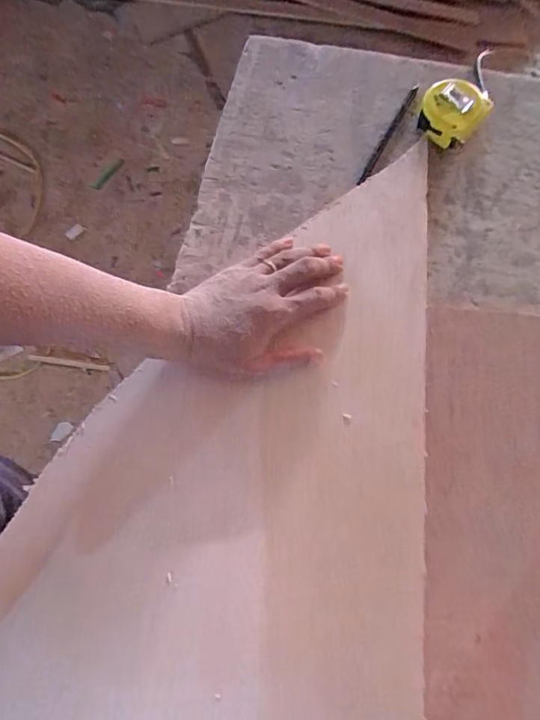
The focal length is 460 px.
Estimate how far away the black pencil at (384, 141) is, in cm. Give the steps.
Edges: (417, 85), (359, 185)
Real span across the view: about 12.5 cm
Apparent span = sqrt((417 - 359)^2 + (185 - 85)^2) = 116 px
Depth = focal length * real span / apparent span = 460 * 12.5 / 116 = 49.6 cm
